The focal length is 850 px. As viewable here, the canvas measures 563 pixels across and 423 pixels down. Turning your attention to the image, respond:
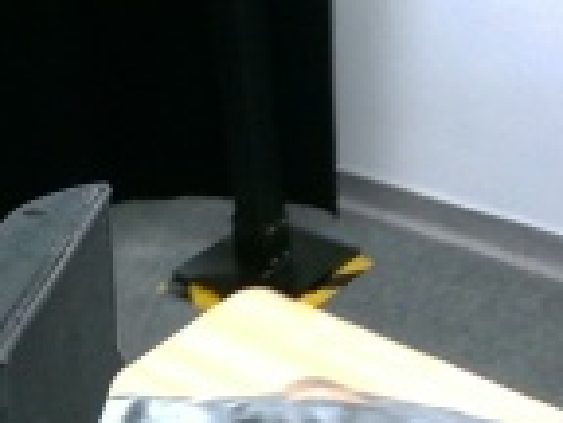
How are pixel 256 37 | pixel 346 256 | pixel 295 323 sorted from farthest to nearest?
pixel 346 256 → pixel 256 37 → pixel 295 323

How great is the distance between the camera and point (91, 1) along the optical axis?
1592mm

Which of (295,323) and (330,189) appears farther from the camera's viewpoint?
(330,189)

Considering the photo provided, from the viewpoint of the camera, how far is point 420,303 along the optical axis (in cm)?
174.5

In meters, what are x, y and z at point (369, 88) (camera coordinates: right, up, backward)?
(0.203, 0.282, -1.938)

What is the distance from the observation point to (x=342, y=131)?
2.056 metres

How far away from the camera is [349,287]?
71.53 inches

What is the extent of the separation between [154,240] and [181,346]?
1.251 meters

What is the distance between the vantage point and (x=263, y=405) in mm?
598

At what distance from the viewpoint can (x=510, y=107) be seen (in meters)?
1.717

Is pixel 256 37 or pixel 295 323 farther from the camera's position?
pixel 256 37

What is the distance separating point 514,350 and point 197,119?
0.807 metres

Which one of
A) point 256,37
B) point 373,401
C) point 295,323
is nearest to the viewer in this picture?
point 373,401

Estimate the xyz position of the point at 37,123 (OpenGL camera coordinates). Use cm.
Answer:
(-45.5, 16.5, -159.1)

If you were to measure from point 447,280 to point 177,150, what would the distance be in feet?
2.095

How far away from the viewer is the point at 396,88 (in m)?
1.882

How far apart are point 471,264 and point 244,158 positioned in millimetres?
545

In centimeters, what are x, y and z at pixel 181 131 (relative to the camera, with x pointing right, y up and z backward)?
(-21.3, 17.3, -183.0)

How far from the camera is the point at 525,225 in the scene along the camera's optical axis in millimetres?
1816

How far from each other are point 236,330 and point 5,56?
980 millimetres

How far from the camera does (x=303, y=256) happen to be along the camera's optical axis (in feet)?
6.159

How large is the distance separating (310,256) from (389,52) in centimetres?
47.8
